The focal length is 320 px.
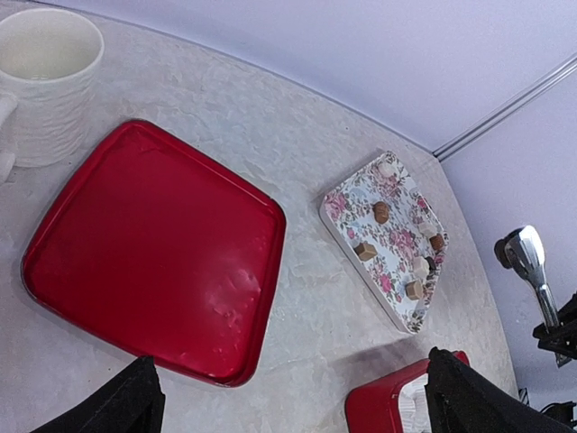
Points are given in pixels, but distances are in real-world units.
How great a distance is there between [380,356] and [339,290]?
0.310 feet

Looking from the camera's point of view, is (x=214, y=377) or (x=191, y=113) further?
(x=191, y=113)

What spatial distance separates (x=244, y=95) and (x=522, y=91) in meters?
0.78

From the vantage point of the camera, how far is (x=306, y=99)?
0.49 meters

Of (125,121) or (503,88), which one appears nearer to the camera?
(125,121)

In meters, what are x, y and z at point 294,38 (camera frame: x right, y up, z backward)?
(0.008, 0.283, -0.452)

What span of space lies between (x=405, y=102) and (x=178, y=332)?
0.65m

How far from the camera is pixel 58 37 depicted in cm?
17.2

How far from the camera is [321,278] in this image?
0.33m

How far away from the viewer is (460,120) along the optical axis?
0.75m

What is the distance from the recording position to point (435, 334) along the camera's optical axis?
1.388ft

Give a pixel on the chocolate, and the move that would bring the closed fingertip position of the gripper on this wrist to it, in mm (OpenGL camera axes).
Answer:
(381, 213), offset (132, 56, -352)

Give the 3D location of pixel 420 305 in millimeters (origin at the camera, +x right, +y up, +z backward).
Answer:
(186, -125, -415)

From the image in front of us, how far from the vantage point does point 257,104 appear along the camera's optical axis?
1.326 feet

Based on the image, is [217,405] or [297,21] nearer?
[217,405]

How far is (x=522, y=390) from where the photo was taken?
0.60 meters

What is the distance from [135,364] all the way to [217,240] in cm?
19.0

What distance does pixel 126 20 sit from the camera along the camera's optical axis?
0.34 meters
